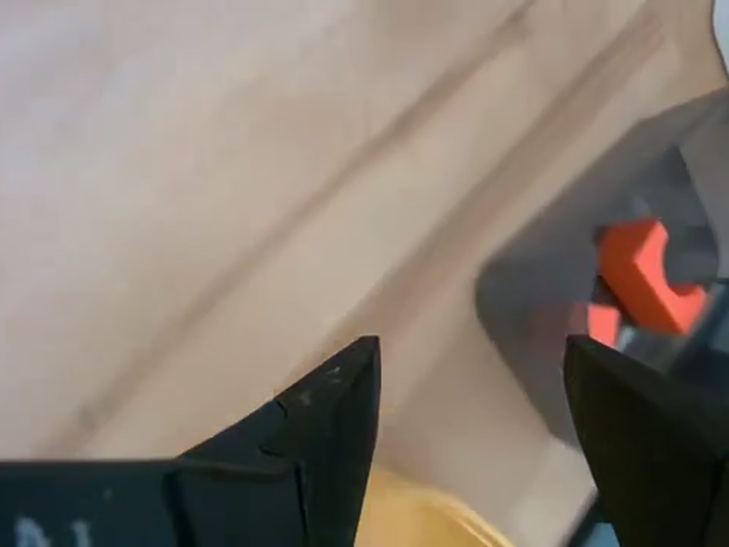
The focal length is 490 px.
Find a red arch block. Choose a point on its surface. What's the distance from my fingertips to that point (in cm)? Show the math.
Where the fingertips would meet: pixel (468, 364), depth ~ 11.0 cm
Red arch block: pixel (664, 306), depth ~ 25.0 cm
Forward = object depth - fingertip depth = 25.0 - 11.0 = 14.0 cm
Right of the fingertips ~ 11.3 cm
Down from the fingertips ~ -0.5 cm
Distance = sqrt(forward**2 + right**2 + down**2) = sqrt(14.0**2 + 11.3**2 + (-0.5)**2) = 18.0 cm
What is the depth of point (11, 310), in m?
0.15
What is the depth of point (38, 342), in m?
0.15
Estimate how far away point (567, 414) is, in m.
0.25
